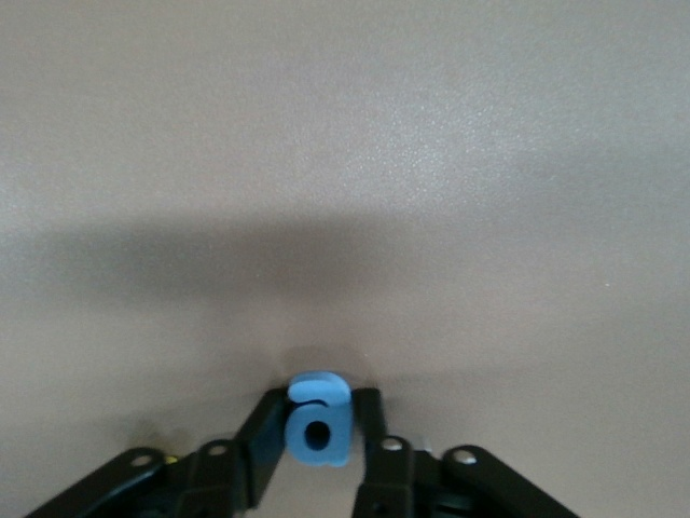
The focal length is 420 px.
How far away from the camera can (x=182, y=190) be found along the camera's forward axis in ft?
0.466

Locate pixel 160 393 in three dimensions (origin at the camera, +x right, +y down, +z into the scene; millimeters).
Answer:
(-68, 48, 151)

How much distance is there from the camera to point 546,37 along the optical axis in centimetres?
13.8

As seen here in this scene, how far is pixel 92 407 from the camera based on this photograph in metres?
0.151

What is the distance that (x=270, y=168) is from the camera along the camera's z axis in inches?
5.58

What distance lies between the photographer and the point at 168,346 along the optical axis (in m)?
0.149

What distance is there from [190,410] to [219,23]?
135mm

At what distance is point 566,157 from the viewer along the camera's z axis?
0.471 ft

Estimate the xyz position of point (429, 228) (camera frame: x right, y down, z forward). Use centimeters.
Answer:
(2.9, -1.1, 14.6)

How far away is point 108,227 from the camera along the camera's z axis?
14.3 centimetres

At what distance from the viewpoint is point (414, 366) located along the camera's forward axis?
15.3 cm

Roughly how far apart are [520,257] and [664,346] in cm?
6.6

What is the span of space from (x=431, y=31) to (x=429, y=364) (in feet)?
0.376

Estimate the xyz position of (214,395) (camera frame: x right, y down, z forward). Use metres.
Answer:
(-0.049, 0.049, 0.152)

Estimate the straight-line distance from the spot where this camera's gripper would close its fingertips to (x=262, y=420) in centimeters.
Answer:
3.5

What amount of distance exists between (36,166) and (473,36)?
0.153 meters

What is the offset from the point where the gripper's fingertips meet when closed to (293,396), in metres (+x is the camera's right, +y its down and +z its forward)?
(-0.007, -0.014, -0.022)

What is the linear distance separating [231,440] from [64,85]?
0.413ft

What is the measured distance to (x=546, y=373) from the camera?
154mm

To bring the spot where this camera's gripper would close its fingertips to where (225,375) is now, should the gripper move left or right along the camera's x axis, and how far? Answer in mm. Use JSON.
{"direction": "left", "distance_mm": 33}

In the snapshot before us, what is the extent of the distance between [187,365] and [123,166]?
0.073 m

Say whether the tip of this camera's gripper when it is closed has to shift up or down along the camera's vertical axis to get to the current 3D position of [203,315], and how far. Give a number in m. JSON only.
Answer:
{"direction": "up", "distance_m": 0.040}
